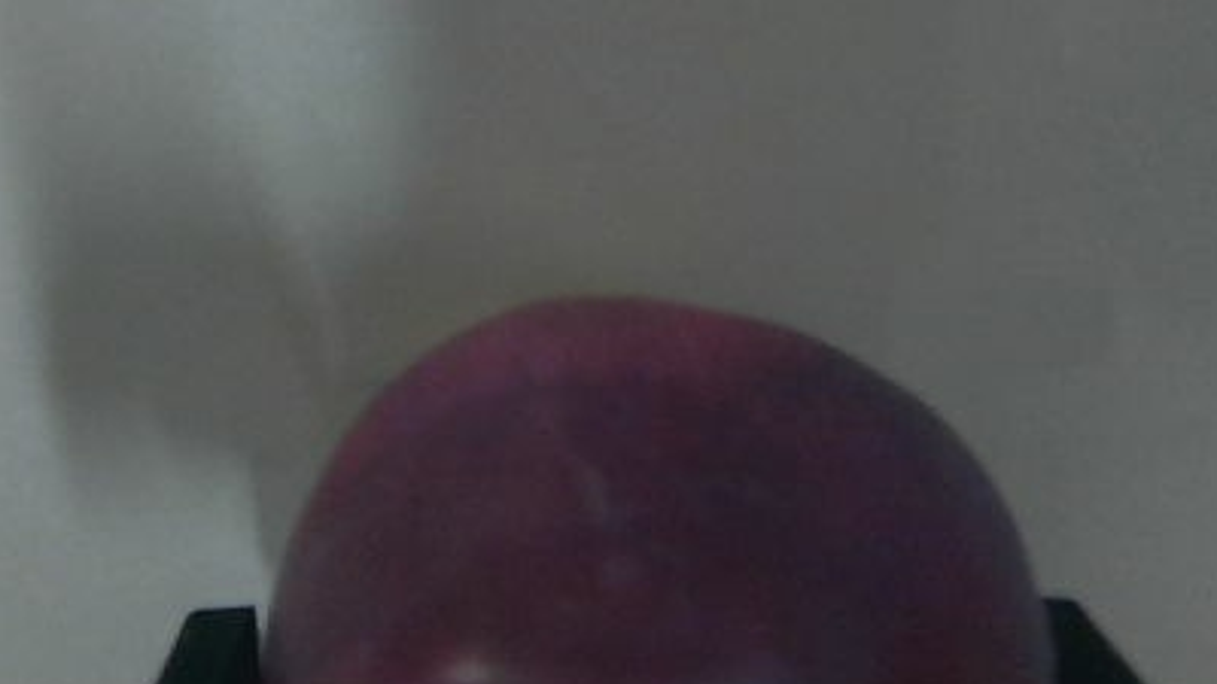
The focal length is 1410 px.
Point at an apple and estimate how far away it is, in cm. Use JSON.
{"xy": [649, 585], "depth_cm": 12.8}
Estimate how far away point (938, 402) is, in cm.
16.6
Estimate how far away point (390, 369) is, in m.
0.166
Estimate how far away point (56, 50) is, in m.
0.159
